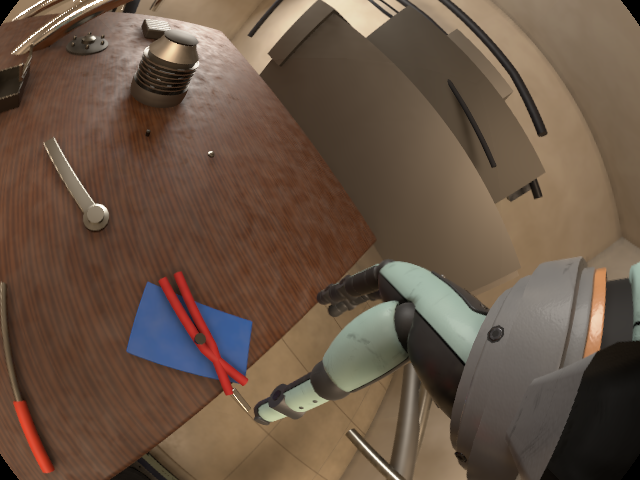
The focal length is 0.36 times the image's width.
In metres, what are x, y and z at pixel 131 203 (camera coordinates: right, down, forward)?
(-0.373, -0.072, 0.350)

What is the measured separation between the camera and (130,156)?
37.6 cm

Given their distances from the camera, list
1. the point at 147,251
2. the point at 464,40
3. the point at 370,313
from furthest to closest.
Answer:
the point at 464,40
the point at 147,251
the point at 370,313

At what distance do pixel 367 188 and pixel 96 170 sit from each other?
99.5cm

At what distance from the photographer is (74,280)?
0.22m

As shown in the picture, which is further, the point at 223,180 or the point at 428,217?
the point at 428,217

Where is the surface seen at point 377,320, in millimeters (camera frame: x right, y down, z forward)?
(19, 27, 73)

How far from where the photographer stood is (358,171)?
3.348 ft

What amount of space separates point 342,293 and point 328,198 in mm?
744

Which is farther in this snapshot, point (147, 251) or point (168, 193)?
point (168, 193)

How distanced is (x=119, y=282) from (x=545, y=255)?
243.7 centimetres

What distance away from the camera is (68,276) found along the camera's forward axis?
213mm

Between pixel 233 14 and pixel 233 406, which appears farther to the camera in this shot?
pixel 233 14

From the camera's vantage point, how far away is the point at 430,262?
979 mm

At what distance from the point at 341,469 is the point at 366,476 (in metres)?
0.20

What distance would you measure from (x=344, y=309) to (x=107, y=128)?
0.64 metres

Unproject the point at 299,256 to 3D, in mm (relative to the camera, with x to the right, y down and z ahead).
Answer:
(-55, 44, 620)

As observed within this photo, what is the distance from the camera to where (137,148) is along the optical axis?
0.40 metres

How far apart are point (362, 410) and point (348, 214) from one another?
1506 millimetres

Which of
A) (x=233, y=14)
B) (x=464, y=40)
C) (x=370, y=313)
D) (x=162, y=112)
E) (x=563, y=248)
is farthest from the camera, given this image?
(x=233, y=14)

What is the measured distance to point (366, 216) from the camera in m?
1.07

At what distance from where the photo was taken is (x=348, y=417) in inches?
51.59

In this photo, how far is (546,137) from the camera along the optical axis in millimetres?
1027
